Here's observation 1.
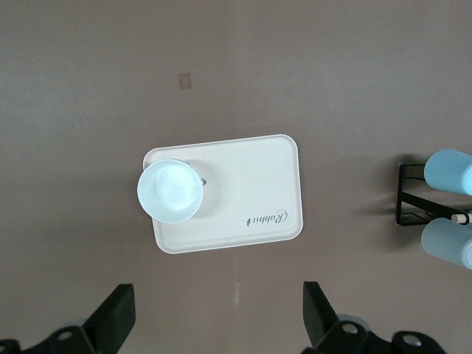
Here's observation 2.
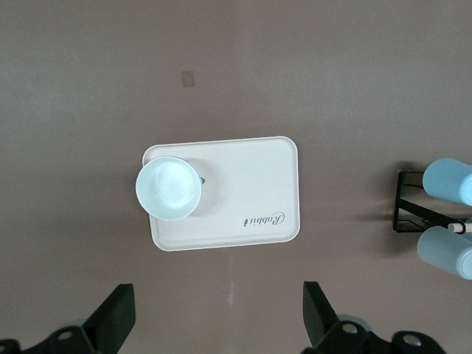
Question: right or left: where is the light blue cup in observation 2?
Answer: Right.

